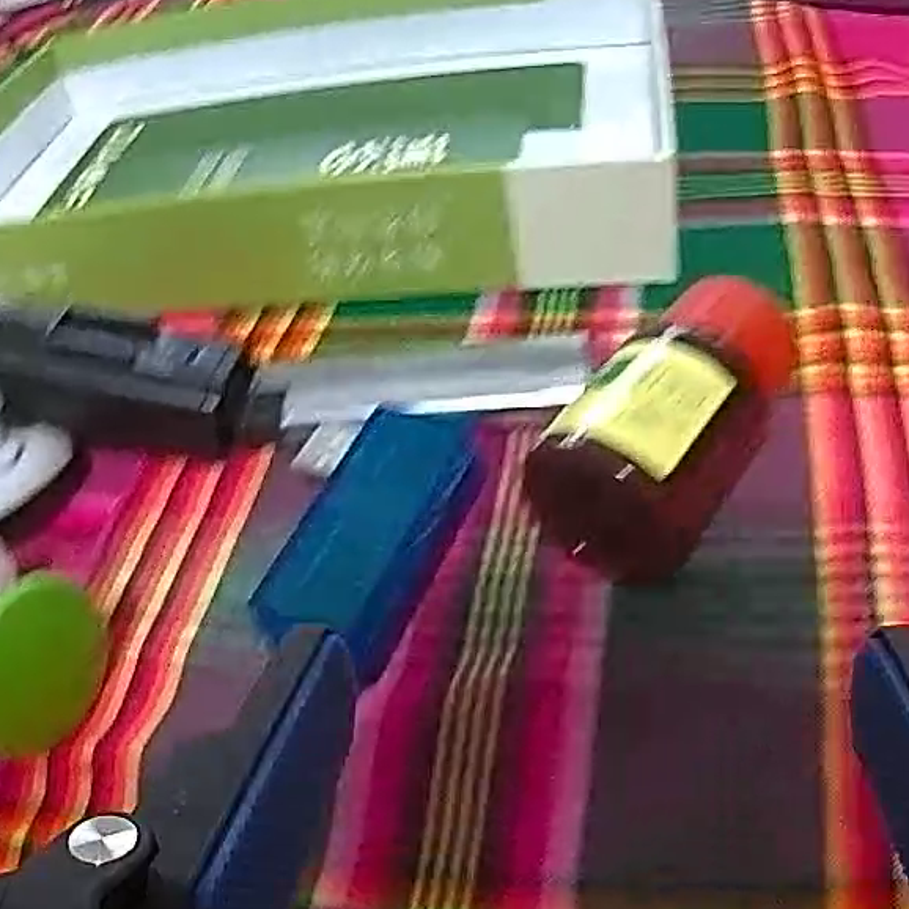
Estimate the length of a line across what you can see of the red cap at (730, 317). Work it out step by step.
Actual size ≈ 2.5 cm
Edge pixels: (689, 288), (795, 364)
Size in the image = √((795 - 689)² + (364 - 288)²) = 130 px
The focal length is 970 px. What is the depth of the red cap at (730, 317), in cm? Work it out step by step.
Distance from the camera = focal length · actual size / size in the image = 970 · 2.5 / 130 = 18.7 cm
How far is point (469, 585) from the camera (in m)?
0.171
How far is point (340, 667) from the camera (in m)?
0.109
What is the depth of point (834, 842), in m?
0.130
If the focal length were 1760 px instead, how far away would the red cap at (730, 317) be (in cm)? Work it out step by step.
Distance from the camera = focal length · actual size / size in the image = 1760 · 2.5 / 130 = 33.8 cm
